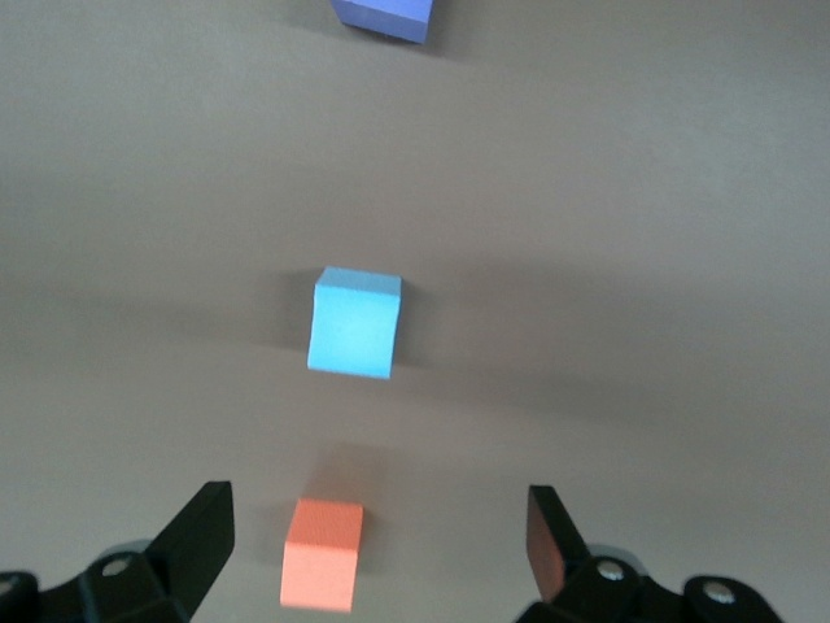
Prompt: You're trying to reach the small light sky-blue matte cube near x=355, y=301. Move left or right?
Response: left

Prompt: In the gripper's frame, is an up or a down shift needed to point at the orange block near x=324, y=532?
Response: down

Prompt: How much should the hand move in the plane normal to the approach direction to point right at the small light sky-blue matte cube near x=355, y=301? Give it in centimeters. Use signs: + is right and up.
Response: [-3.0, 4.6]

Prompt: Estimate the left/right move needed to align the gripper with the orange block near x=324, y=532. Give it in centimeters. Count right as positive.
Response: -6.7

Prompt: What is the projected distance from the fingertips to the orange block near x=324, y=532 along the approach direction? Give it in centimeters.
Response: 24.9

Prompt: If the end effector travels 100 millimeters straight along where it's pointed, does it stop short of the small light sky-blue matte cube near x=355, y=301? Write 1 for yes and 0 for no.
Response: 1

